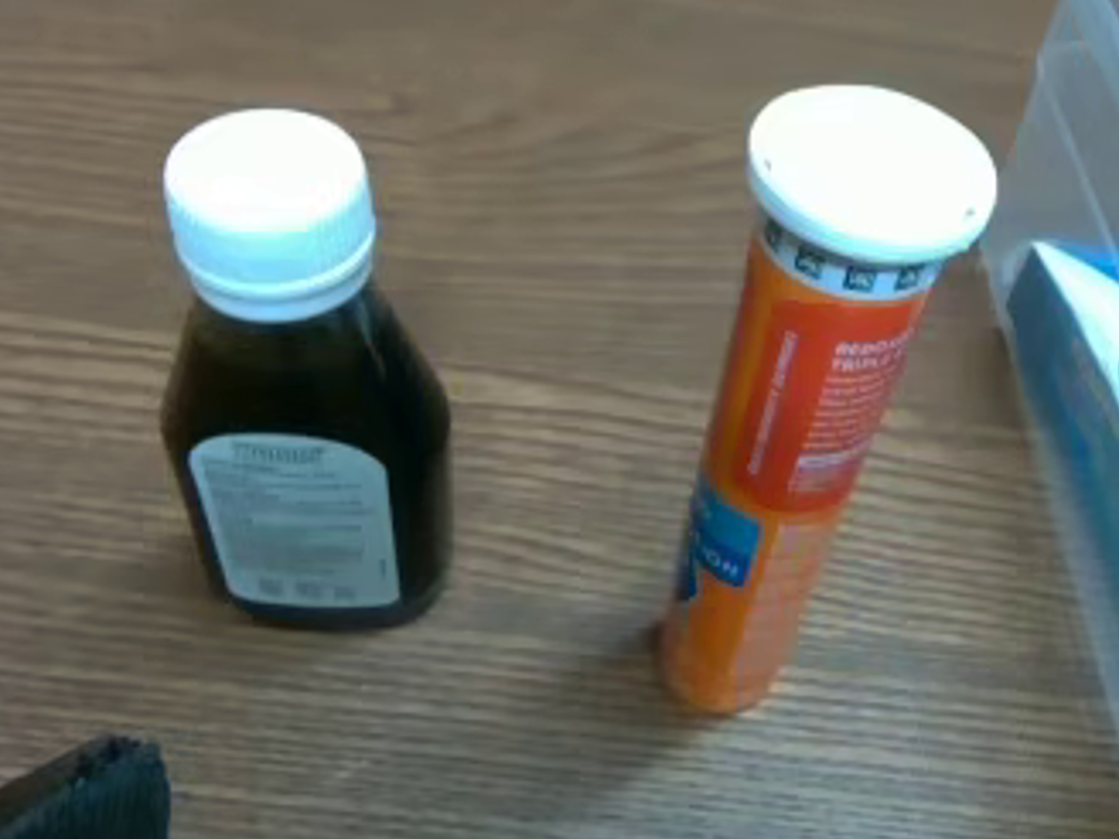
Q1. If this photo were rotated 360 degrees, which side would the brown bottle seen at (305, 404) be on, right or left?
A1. left

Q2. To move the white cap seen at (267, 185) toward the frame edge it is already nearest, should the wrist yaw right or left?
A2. right

